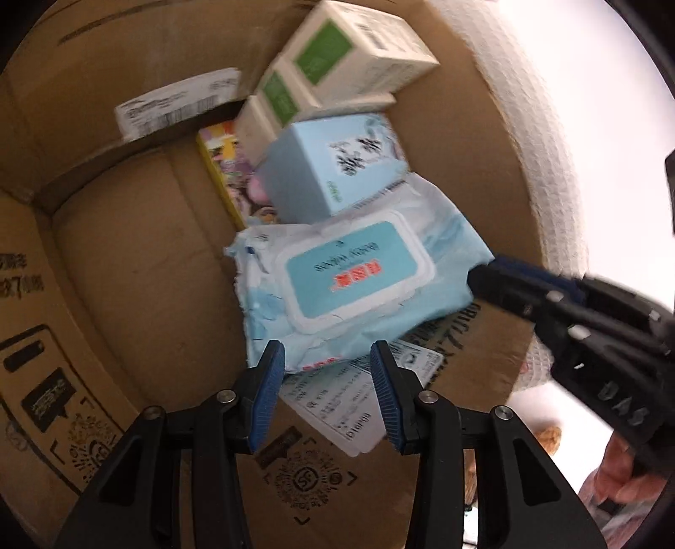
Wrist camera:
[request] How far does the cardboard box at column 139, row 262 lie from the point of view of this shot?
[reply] 6.7 inches
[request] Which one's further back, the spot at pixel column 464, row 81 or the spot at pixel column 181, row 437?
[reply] The spot at pixel column 464, row 81
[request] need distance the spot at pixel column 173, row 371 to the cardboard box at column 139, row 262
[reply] 3.7 inches
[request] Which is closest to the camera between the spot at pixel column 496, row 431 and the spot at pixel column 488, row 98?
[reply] The spot at pixel column 496, row 431
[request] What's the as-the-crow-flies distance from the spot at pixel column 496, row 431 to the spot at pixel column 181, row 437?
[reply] 3.7 inches
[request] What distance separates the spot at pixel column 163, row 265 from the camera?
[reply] 7.1 inches
